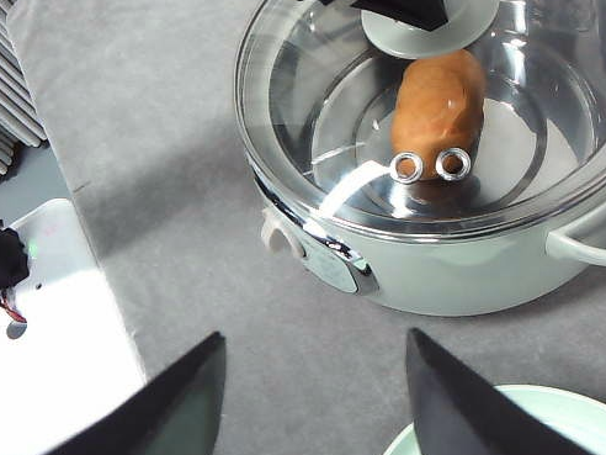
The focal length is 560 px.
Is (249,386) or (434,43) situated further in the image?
(249,386)

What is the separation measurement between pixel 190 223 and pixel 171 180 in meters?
0.051

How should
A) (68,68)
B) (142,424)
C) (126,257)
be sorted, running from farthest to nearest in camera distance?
(68,68) → (126,257) → (142,424)

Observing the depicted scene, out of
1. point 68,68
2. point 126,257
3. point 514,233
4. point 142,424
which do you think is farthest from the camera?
point 68,68

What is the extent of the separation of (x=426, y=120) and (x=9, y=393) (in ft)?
1.284

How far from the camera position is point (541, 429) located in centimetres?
8.3

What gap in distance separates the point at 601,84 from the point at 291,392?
0.914 feet

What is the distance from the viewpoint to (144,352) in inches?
17.05

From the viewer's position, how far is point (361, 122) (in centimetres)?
42.1

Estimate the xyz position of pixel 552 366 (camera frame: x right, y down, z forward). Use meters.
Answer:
(0.157, 0.088, 0.351)

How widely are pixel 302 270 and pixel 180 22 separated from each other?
0.322m

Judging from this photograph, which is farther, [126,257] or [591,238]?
[126,257]

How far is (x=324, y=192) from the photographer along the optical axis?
304 millimetres

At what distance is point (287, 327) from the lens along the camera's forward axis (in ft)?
1.347

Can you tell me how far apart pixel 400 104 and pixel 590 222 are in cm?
13.7

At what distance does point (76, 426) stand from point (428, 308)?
28.3 cm

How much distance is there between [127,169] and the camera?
0.518 meters

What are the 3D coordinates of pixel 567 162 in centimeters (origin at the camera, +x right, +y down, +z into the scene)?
(17.2, -4.2, 35.9)

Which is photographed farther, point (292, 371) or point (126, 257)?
point (126, 257)

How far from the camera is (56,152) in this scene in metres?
0.553

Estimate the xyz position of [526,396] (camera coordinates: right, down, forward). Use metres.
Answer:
(0.130, 0.098, 0.326)

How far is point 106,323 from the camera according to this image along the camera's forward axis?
0.457m

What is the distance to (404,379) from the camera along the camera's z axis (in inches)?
14.66
